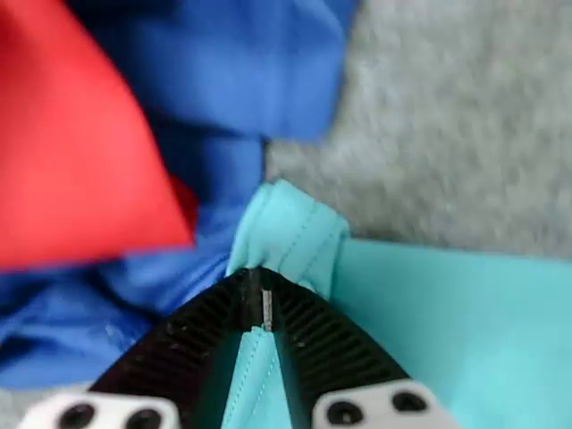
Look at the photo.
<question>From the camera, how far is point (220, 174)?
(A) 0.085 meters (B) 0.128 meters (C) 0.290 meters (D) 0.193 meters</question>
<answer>(B) 0.128 meters</answer>
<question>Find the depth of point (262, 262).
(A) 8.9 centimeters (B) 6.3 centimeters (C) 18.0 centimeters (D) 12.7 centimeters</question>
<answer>(D) 12.7 centimeters</answer>
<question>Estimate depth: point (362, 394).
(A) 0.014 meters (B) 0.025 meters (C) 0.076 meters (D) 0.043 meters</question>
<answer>(C) 0.076 meters</answer>
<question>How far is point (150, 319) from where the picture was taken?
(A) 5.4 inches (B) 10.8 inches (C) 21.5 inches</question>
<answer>(A) 5.4 inches</answer>
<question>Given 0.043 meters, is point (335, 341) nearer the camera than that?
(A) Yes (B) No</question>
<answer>(B) No</answer>
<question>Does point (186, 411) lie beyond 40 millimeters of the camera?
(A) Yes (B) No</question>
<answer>(A) Yes</answer>
